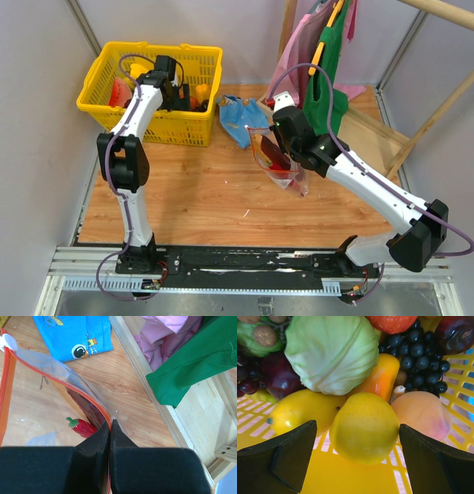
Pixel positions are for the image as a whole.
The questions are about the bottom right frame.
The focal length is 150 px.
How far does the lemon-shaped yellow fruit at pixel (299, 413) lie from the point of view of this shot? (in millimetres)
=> 148 millimetres
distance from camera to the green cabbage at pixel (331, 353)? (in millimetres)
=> 127 millimetres
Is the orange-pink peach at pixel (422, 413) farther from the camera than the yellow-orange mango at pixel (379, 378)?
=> No
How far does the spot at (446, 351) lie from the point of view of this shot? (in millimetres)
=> 183 millimetres
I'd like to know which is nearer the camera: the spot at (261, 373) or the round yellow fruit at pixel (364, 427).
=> The round yellow fruit at pixel (364, 427)
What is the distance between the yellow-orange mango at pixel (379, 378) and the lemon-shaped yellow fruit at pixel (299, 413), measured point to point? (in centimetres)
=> 11.2 centimetres
